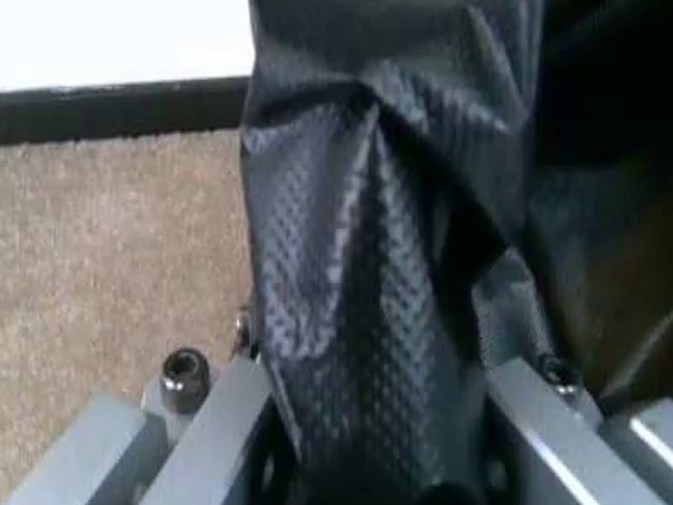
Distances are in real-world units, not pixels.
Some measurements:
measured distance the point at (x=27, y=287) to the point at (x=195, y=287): 14.8cm.
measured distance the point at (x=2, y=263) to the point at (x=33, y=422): 12.0cm.
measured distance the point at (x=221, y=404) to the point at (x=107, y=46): 48.1cm.
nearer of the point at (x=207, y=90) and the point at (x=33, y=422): The point at (x=33, y=422).
